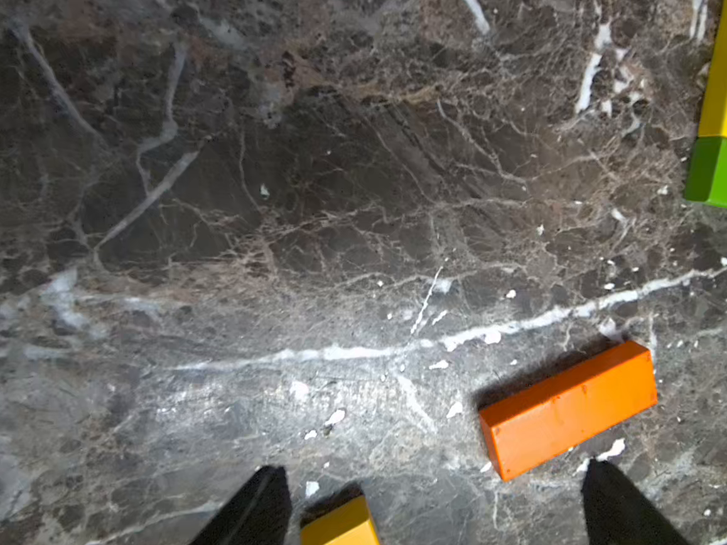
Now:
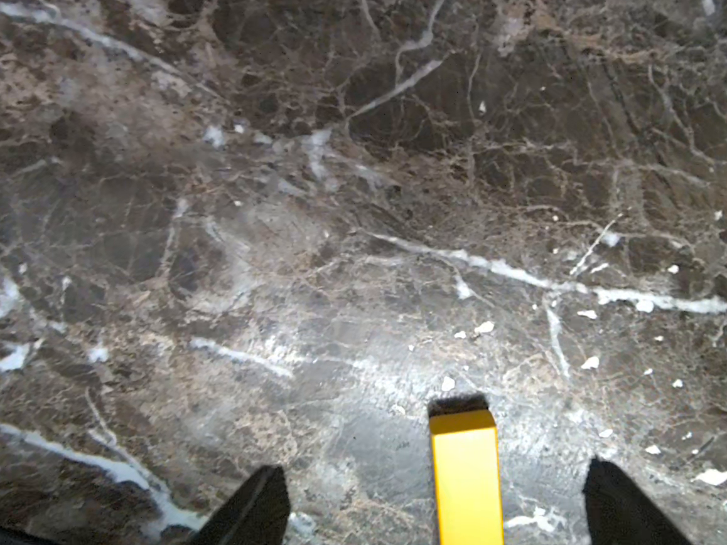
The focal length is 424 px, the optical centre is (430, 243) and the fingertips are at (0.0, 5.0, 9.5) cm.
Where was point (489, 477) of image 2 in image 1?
out of view
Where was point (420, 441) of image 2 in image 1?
out of view
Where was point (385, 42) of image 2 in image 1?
[115, 146]
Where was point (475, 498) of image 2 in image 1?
out of view
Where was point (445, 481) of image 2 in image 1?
out of view
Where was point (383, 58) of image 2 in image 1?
[119, 166]
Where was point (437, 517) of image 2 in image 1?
out of view
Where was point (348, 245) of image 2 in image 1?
[145, 390]
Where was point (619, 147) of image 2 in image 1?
[428, 192]
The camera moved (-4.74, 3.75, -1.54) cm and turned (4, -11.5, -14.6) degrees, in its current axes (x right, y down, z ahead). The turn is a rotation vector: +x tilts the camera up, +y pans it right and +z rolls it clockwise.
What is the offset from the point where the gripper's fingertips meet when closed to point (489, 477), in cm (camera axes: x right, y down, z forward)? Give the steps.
Match in image 1: out of view, so can't triangulate
Estimated depth ~ 18.9 cm
Right of the camera ~ 2.6 cm
Down from the camera ~ 9.8 cm
Offset = (right, down, depth) - fingertips = (2.6, 9.8, 18.9) - (0.0, 5.0, 9.5) = (2.6, 4.8, 9.4) cm
Is that point where the fingertips would close? no
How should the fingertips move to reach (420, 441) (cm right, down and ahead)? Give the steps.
Match in image 1: out of view, so can't triangulate
Estimated depth ~ 20.1 cm
Right of the camera ~ -0.5 cm
Down from the camera ~ 8.8 cm
Offset = (right, down, depth) - fingertips = (-0.5, 8.8, 20.1) - (0.0, 5.0, 9.5) = (-0.5, 3.8, 10.6) cm
Is that point where the fingertips would close? no
